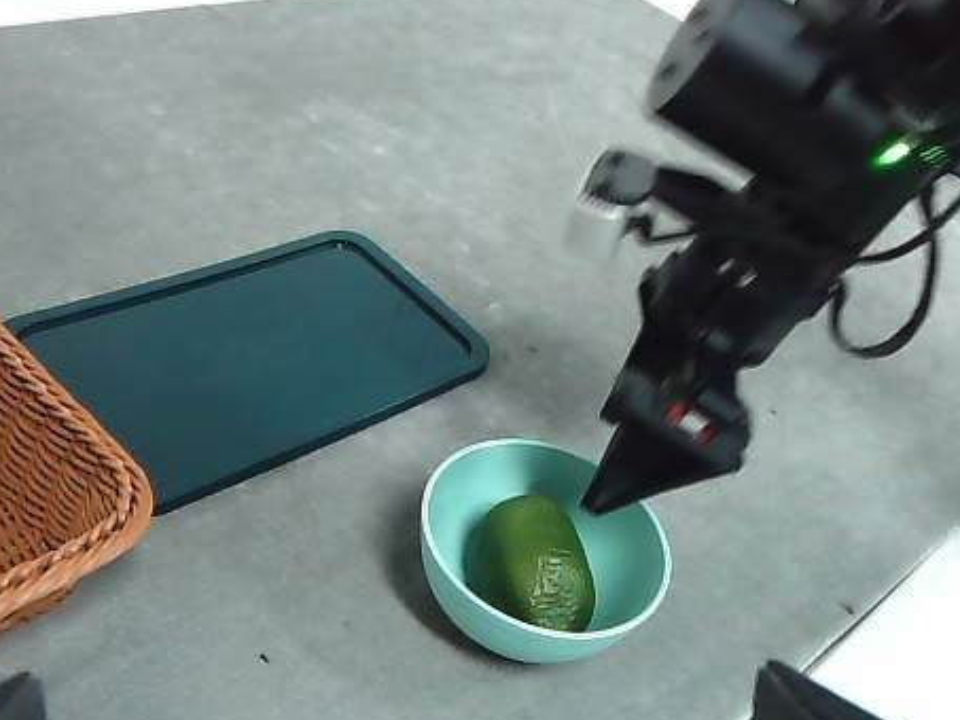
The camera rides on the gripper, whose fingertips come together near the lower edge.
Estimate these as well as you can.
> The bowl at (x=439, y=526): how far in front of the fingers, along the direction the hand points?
33.2 cm
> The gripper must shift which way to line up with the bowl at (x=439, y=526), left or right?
Right
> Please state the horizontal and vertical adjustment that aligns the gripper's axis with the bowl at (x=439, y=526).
Right 1.7 cm, down 12.6 cm
